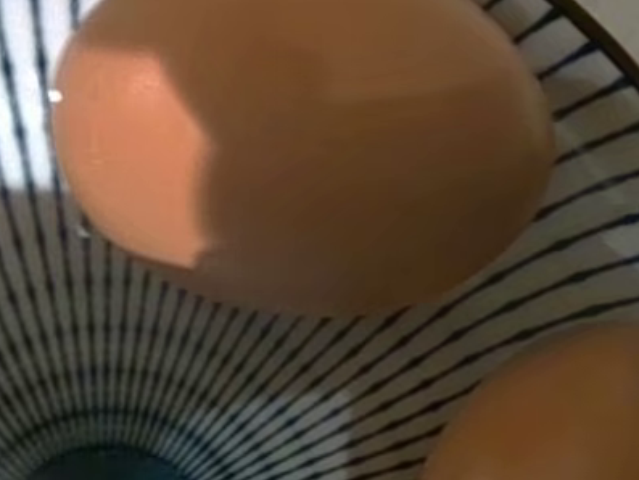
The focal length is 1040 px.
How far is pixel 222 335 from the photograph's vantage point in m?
0.153

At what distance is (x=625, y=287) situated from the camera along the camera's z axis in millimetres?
152

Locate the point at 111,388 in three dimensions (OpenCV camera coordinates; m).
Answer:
(-0.031, 0.021, 0.149)

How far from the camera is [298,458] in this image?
0.157 m

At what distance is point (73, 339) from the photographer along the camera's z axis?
5.78 inches

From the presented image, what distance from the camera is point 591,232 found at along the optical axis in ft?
0.496

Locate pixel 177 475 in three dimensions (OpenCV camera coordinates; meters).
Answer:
(-0.021, 0.034, 0.152)

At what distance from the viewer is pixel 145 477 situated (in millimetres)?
151

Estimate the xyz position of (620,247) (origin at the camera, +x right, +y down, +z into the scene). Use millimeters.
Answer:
(40, 1, 151)

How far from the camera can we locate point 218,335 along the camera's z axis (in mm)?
152

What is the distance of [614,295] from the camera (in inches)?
6.02

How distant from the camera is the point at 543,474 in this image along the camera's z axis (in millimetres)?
127
